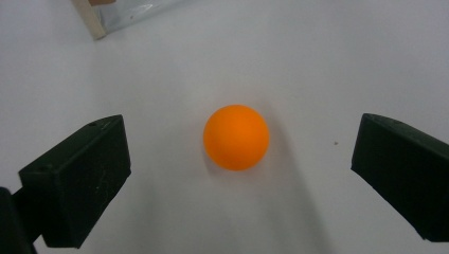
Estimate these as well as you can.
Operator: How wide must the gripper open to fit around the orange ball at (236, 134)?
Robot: 39 millimetres
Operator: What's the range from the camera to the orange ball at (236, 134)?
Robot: 130 millimetres
